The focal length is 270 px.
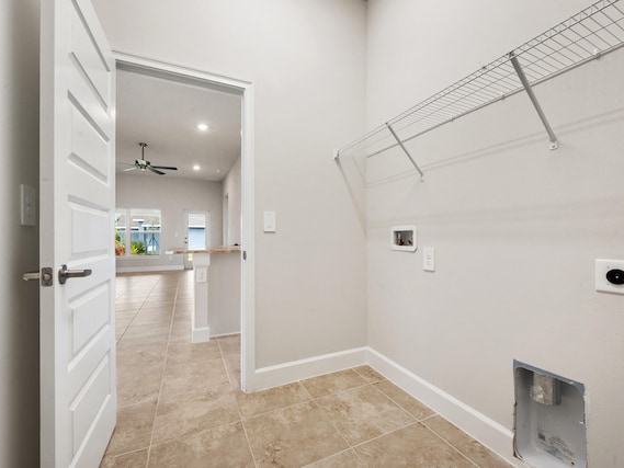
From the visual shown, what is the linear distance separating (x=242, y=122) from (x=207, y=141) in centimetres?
391

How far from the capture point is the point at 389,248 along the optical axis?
1.93 metres

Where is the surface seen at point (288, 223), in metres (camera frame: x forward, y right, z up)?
(1.92, -0.16, 0.08)

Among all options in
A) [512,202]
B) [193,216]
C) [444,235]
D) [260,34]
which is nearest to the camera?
[512,202]

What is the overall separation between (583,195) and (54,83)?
1.82 meters

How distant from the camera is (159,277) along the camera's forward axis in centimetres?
715

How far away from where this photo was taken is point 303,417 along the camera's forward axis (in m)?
1.55

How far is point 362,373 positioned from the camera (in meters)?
2.03

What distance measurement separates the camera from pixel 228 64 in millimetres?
1761

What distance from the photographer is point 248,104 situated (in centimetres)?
181

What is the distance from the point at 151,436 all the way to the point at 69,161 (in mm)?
1383

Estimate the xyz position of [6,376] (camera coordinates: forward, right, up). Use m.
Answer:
(0.87, -0.96, -0.45)

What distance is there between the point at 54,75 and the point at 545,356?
6.62ft

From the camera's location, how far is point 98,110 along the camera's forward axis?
49.1 inches

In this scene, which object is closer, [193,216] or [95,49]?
[95,49]

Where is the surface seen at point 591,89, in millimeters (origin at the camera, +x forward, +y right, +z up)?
(950, 1005, 519)

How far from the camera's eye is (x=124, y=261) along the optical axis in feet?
27.2

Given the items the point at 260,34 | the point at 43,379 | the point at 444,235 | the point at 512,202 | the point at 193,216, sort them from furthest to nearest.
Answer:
1. the point at 193,216
2. the point at 260,34
3. the point at 444,235
4. the point at 512,202
5. the point at 43,379

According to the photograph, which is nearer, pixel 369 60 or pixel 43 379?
pixel 43 379

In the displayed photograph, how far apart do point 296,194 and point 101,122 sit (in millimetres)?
1125

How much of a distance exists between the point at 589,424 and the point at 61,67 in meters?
2.19

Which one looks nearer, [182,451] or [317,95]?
[182,451]

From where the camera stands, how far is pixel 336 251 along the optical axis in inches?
81.8
